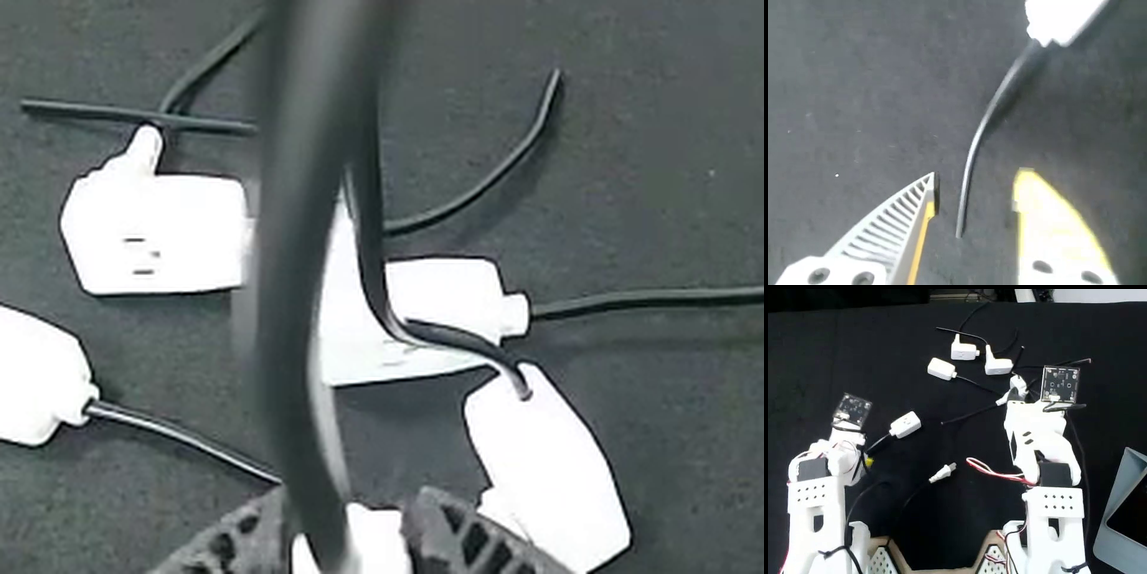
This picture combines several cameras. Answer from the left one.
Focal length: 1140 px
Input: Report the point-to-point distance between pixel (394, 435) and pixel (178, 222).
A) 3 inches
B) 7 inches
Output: A
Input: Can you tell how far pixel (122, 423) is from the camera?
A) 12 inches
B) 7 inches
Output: A
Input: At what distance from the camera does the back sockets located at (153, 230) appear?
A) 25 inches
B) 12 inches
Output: B
